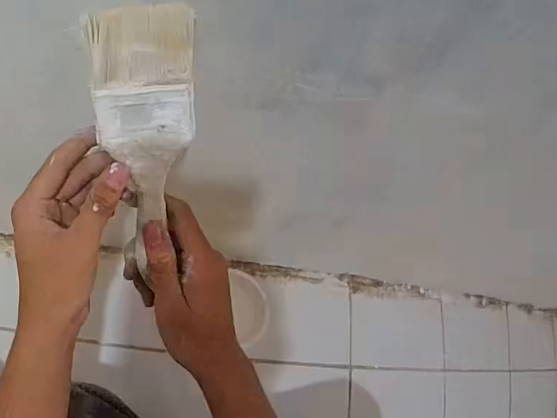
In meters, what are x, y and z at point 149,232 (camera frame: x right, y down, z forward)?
(-0.091, 0.016, 0.308)

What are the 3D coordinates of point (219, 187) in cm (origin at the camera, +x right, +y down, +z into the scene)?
(-6.0, -2.1, 45.2)

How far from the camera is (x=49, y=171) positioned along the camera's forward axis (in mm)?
267

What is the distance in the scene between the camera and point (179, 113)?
0.900 feet

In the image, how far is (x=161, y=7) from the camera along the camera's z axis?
0.244 m

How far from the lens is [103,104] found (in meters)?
0.256

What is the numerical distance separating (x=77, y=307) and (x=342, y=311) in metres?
0.458

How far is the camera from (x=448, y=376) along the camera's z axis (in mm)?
707

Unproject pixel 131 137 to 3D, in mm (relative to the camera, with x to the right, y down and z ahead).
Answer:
(-92, -47, 273)

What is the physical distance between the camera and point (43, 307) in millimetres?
261

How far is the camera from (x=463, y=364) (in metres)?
0.741

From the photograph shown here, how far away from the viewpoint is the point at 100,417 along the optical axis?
0.371 metres

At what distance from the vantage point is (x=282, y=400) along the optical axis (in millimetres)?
565
